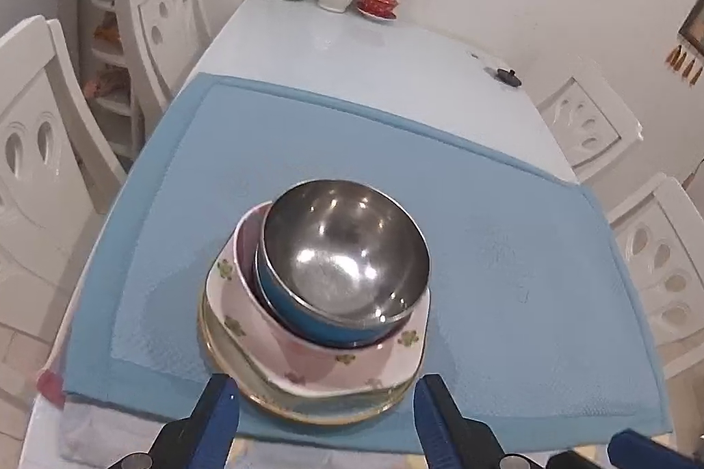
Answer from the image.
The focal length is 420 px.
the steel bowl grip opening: 111 millimetres
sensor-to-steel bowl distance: 298 millimetres
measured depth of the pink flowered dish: 305 millimetres
